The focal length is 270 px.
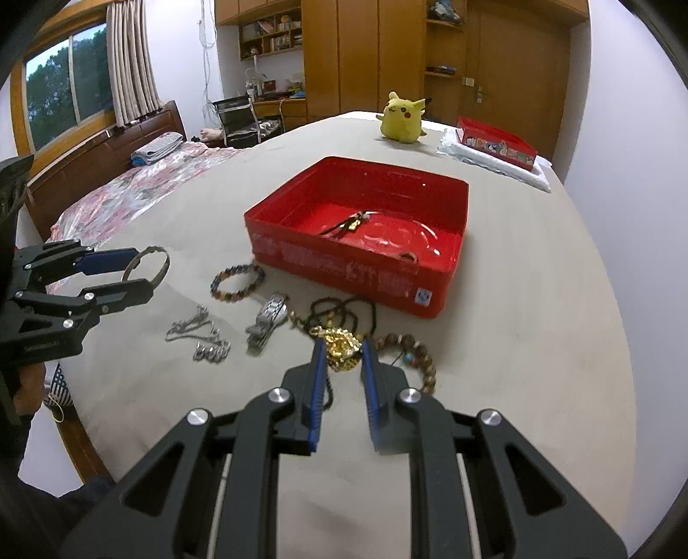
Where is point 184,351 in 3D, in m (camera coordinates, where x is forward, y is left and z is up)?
(0.240, 0.171, -0.077)

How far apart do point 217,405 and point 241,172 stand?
54.9cm

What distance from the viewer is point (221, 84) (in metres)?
2.312

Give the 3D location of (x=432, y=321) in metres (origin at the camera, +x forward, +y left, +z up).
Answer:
(0.268, -0.094, -0.044)

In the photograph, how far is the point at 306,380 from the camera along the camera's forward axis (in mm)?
90

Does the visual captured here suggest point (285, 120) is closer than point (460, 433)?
No

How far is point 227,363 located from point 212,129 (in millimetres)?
2987

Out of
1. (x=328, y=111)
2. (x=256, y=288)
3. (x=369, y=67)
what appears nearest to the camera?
(x=256, y=288)

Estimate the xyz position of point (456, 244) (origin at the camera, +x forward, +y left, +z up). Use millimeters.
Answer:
(351, -160, 50)

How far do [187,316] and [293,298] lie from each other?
0.435 feet

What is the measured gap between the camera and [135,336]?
0.815 feet

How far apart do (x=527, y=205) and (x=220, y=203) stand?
2.165 feet

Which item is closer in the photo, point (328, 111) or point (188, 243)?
point (188, 243)

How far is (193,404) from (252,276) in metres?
0.174

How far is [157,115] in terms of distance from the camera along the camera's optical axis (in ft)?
5.749

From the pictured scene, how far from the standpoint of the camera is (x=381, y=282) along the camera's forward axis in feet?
0.870

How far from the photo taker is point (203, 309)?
279 millimetres

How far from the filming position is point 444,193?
0.390m

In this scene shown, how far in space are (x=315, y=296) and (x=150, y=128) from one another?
2786mm

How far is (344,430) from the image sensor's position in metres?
0.191

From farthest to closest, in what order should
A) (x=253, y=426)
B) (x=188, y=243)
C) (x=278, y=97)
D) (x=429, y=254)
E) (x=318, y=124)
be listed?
(x=278, y=97) > (x=318, y=124) > (x=188, y=243) > (x=429, y=254) > (x=253, y=426)

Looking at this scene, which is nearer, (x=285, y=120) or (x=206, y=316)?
(x=206, y=316)

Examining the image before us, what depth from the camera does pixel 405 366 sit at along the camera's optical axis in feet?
0.761
